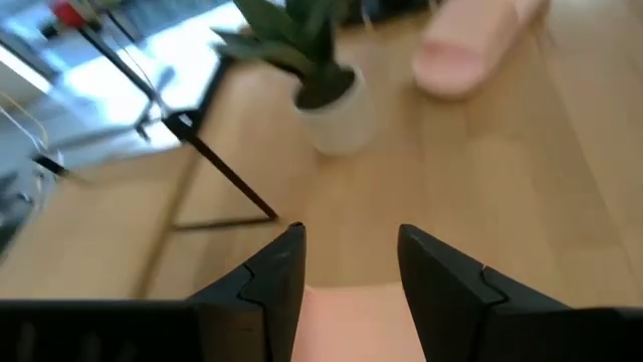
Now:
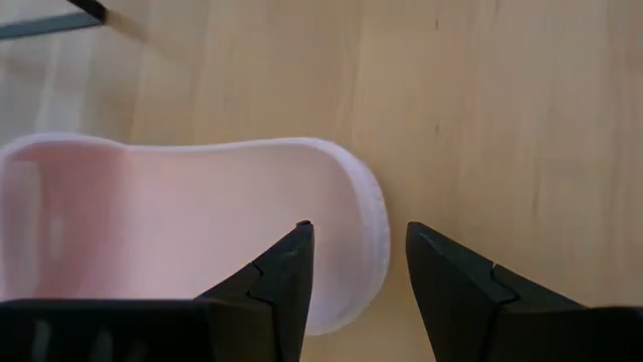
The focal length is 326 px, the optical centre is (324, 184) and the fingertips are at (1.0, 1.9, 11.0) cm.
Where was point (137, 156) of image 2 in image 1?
[320, 295]
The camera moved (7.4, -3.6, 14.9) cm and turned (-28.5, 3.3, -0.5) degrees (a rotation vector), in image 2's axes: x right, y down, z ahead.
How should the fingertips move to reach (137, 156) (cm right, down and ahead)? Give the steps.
Same point in image 1: (320, 295)
Lens distortion: small
Corrected for the turn = (320, 295) rotated by (28.5, -3.3, 0.5) degrees = (301, 128)
Shift in x = 301 - 137 = 164 px
Pixels from centre = 301 - 324 = -23 px
Depth = (focal length · move right - pixels from centre · move ahead) / shift = (326 · 7.4 - (-23) · 14.9) / 164 = (2412.4 - (-342.7)) / 164 = 2755.1 / 164 = 16.8 cm
Right of the camera = (x - centre x) · depth / focal length = (137 - 324) · 16.8 / 326 = -9.6 cm
Down from the camera = (y - centre y) · depth / focal length = (156 - 184) · 16.8 / 326 = -1.4 cm
Offset = (right, down, depth) - fingertips = (-9.6, -1.4, 16.8) - (1.0, 1.9, 11.0) = (-10.6, -3.3, 5.8) cm
Between the fingers? no
